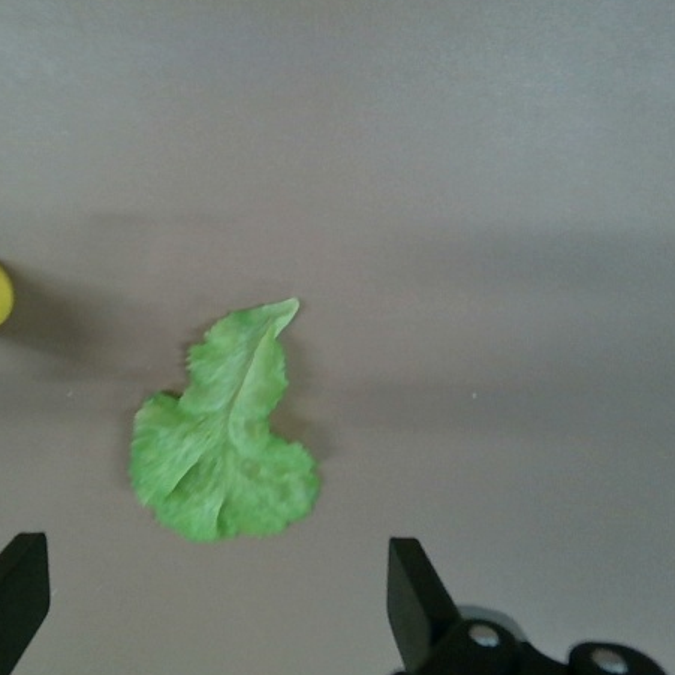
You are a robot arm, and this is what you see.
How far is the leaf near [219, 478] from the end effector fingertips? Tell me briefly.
Around 20.1 cm, I'd say.
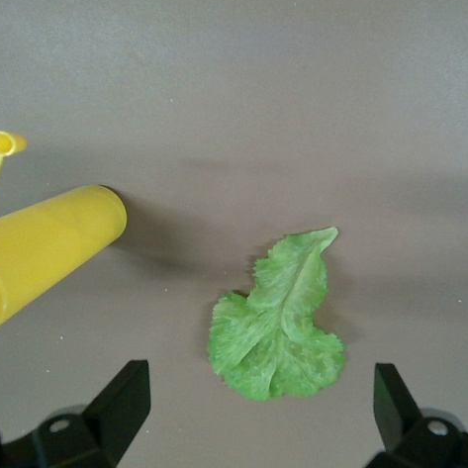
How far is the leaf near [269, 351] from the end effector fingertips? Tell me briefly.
Around 16.7 cm, I'd say.
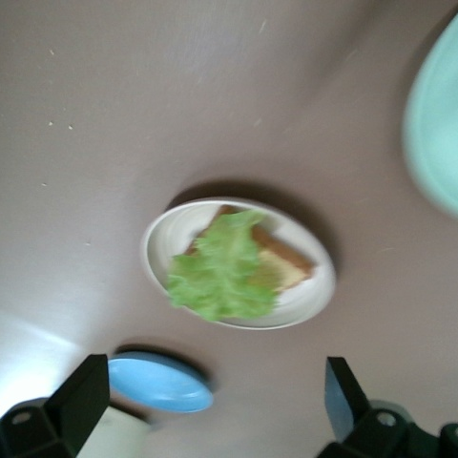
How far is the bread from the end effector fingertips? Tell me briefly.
Around 20.9 cm, I'd say.
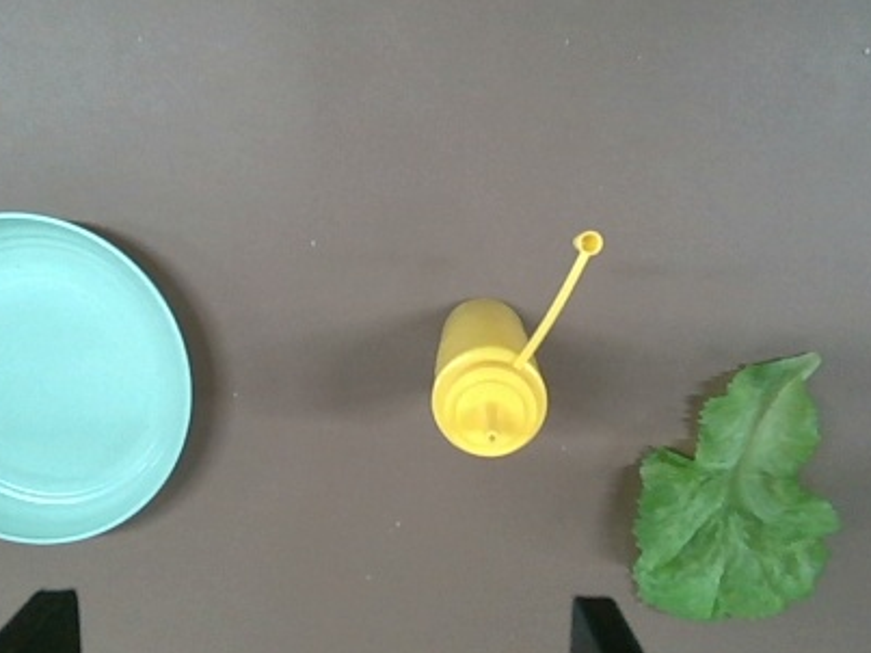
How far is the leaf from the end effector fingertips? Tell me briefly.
Around 38.7 cm, I'd say.
